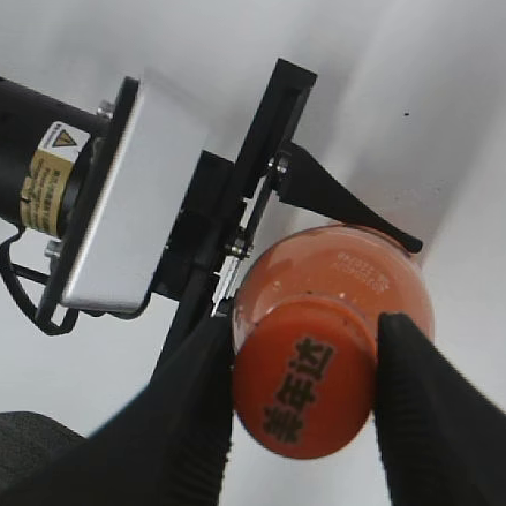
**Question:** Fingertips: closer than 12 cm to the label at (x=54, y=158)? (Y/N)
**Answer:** N

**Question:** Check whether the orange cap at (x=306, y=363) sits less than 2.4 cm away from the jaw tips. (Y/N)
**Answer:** Y

